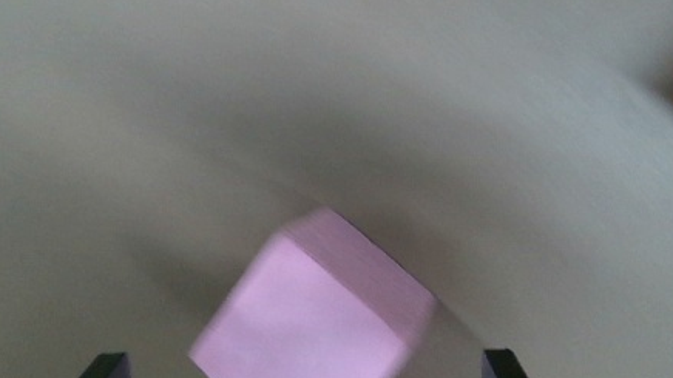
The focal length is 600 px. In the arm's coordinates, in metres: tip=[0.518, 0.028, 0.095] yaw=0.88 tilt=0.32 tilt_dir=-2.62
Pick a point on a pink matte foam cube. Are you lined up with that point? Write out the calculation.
Pink matte foam cube: at (321, 323)
Spot straight below the gripper: (345, 320)
Error right in the picture ≈ -0.008 m
Error up in the picture ≈ -0.001 m
Picture right, in the arm's axes = (cos(yaw), sin(yaw)) = (cos(0.88), sin(0.88)) = (0.637, 0.771)
Picture up, in the arm's axes = (-sin(yaw), cos(yaw)) = (-0.771, 0.637)
Move = error right × picture right + error up × picture up = -0.008 × (0.637, 0.771) + (-0.001) × (-0.771, 0.637) = (-0.004, -0.007) m
Target = tip + move = (0.518, 0.028) + (-0.004, -0.007) = (0.514, 0.021) m
Length of the move = √((-0.004)² + (-0.007)²) = 0.008 m
Lined up (within 0.02 m)? 0.008 < 0.02, so yes
